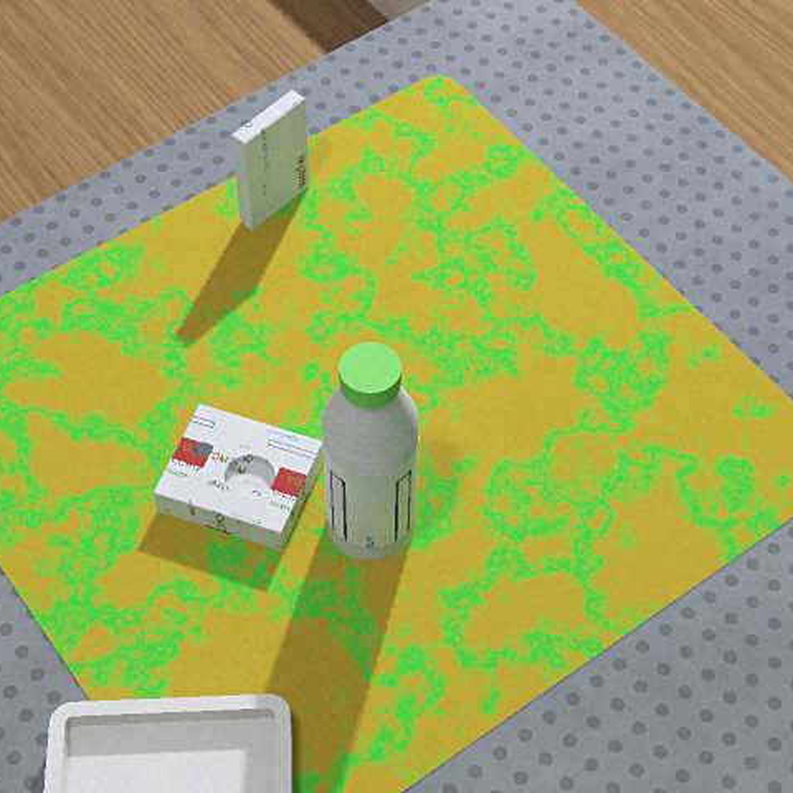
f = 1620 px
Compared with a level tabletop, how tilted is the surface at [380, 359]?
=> 0°.
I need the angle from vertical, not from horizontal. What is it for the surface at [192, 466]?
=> 90°.
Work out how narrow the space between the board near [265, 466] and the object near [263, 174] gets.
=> 14.6 centimetres.
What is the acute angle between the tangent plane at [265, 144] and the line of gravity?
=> 0°.
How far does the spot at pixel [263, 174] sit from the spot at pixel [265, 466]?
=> 19.4 centimetres.
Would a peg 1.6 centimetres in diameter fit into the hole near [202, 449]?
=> No.
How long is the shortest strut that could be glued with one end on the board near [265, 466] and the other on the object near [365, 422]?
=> 1.5 centimetres.
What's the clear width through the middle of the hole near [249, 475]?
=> 2.8 centimetres.
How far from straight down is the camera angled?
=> 35°.
